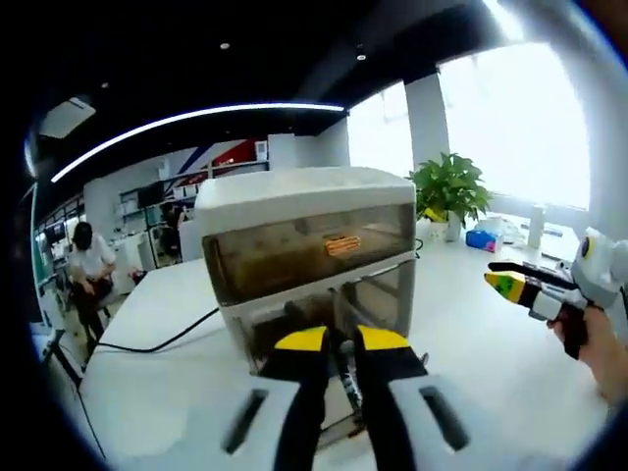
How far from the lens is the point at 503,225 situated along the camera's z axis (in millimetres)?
731

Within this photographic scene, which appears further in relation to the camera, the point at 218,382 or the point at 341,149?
the point at 341,149

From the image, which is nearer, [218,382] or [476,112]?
[218,382]

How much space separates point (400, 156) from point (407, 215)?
3.052 metres

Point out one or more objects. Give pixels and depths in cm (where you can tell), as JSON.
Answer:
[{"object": "white drawer cabinet", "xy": [304, 245], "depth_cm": 17.4}, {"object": "thin black pen", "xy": [343, 373]}]

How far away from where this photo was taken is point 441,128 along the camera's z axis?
2.031 m

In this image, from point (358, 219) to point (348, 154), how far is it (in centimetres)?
427.7

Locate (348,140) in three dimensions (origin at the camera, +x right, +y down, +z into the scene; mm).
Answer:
(279, -2133, 3949)

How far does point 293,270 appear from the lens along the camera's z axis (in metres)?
0.174

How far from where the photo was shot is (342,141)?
13.573ft

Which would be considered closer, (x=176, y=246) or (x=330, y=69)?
(x=330, y=69)

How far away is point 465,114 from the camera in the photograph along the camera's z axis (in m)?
1.678

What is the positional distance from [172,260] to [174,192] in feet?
6.032

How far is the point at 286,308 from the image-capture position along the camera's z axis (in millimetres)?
178

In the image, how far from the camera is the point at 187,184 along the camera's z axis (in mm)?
3813

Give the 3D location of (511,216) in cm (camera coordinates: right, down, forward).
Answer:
(140.3, -21.0, 119.1)

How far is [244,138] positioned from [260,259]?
17.643 ft

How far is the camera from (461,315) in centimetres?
31.8
